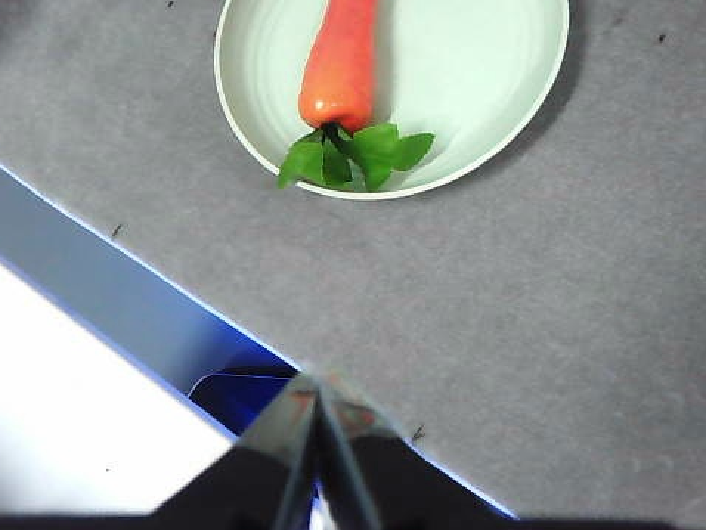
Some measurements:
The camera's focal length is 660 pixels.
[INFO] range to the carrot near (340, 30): 37.7 centimetres
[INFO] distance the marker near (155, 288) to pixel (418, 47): Not found
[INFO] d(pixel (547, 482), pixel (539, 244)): 11.8 centimetres
